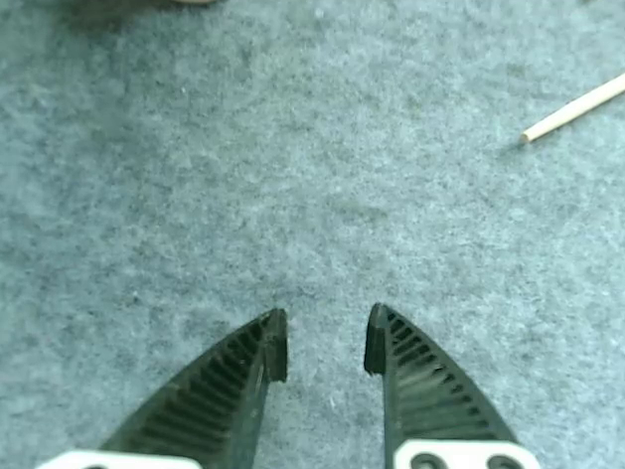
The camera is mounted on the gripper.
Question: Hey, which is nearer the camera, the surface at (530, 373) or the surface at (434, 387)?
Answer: surface at (434, 387)

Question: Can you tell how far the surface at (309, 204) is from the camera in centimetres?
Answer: 14.7

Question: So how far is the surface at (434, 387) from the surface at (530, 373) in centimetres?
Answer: 7.6

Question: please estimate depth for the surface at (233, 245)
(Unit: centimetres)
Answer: 14.2

